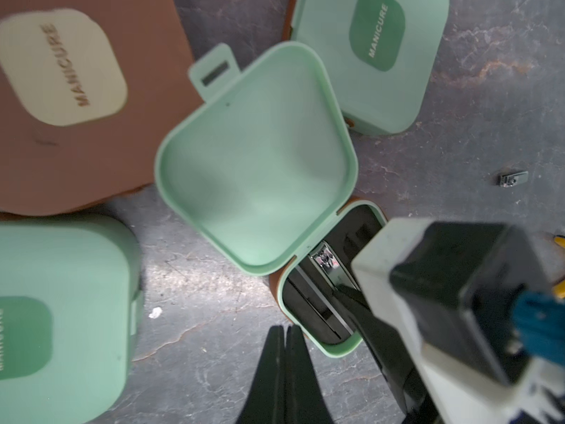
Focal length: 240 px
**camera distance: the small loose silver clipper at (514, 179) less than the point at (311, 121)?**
no

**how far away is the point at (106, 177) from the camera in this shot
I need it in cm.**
Roughly 11.3 cm from the viewpoint.

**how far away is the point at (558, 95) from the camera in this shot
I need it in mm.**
281 mm or so.

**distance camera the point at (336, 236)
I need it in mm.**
About 186 mm from the camera.

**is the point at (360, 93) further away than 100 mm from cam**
yes

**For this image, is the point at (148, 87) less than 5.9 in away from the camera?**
yes

